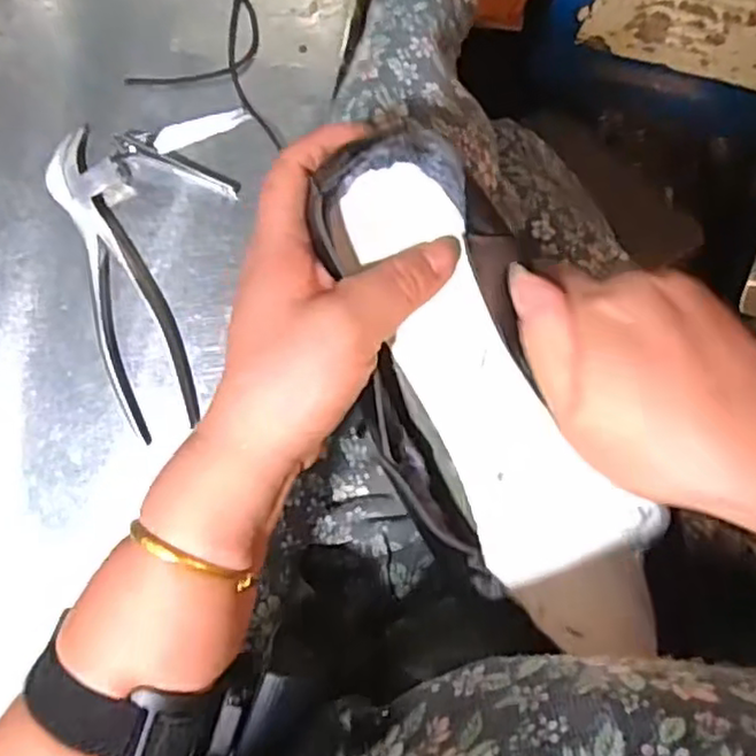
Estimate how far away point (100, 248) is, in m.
0.449
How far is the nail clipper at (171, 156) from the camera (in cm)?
46.4
